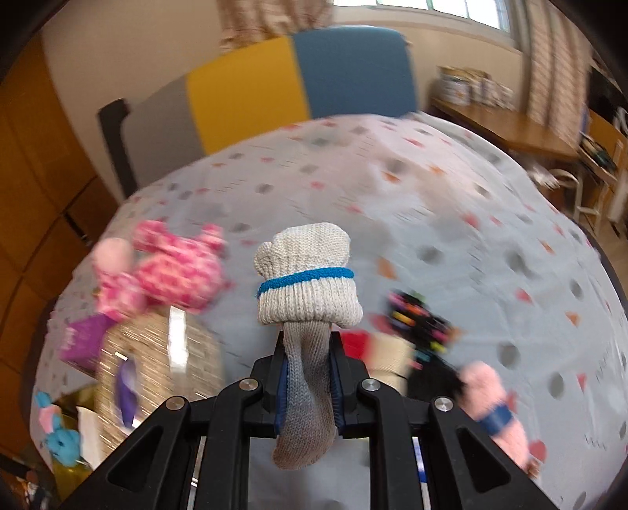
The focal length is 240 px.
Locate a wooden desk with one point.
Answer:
(506,125)

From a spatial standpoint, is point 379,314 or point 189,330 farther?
point 379,314

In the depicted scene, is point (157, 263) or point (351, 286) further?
point (157, 263)

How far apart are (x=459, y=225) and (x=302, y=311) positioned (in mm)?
309

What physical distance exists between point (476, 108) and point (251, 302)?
3.697ft

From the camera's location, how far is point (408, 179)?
35.6 cm

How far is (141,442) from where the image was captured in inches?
1.73

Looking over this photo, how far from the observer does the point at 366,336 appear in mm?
221

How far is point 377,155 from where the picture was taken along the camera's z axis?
39.3 cm

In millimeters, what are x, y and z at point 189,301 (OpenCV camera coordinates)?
(-150, 34, 276)

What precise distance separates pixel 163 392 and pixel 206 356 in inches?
2.81

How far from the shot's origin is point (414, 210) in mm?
333

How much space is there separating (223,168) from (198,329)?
1.537ft

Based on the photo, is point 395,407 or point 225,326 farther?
point 225,326

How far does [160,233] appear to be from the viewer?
250mm

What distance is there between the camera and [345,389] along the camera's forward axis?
73 mm

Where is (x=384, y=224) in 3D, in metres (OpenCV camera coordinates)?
(0.104, -0.069, 0.318)

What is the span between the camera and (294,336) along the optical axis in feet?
0.330
